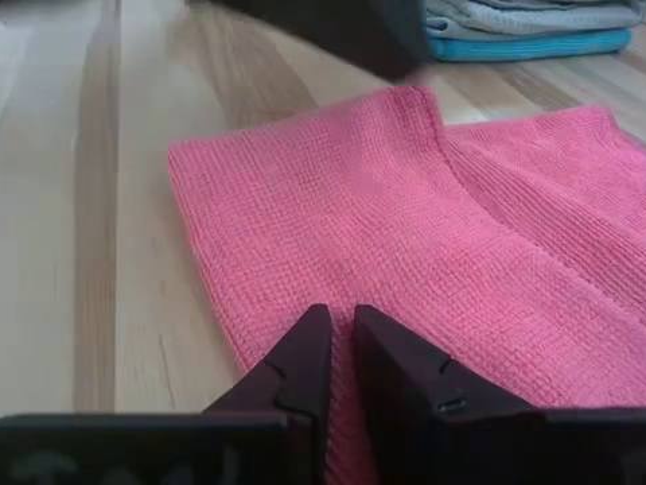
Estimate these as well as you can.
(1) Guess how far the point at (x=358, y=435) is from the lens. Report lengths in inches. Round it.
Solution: 4in
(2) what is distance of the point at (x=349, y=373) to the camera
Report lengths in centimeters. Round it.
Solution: 10cm
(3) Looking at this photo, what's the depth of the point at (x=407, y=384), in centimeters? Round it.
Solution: 7cm
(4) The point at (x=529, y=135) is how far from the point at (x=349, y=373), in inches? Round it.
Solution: 6in
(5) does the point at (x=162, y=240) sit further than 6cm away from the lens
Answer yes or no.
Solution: yes
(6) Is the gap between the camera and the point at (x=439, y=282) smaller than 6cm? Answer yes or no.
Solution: no
